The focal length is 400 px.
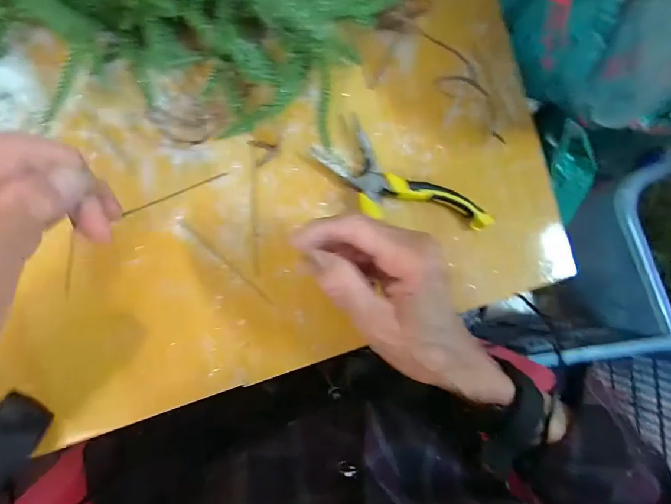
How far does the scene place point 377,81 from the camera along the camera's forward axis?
32.0cm

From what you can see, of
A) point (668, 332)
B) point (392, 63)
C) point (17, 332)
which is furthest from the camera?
point (668, 332)

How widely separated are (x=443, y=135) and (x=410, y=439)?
0.247 metres

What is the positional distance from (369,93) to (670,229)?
913mm

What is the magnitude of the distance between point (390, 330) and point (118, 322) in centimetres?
19.8

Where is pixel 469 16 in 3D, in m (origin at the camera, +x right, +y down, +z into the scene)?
(0.117, -0.205, 0.347)

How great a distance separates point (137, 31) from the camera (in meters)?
0.263

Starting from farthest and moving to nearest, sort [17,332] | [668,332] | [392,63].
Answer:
[668,332] → [392,63] → [17,332]

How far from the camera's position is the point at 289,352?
0.996 feet

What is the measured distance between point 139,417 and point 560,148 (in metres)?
0.614

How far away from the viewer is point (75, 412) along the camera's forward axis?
271 mm

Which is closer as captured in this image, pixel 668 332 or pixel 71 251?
pixel 71 251

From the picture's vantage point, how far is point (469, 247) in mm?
338

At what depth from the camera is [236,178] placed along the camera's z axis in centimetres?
30.3

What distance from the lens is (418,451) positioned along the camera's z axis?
31.0 cm

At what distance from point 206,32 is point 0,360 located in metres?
0.255

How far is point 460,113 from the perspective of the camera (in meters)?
0.334

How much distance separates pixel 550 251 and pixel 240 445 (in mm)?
304

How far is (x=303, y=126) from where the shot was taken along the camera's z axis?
31.0 cm

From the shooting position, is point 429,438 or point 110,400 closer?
point 110,400

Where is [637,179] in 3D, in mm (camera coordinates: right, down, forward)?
(481, -115, 633)

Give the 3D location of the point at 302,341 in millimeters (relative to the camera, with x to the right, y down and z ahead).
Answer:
(-26, 69, 305)

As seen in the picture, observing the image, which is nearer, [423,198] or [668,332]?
[423,198]
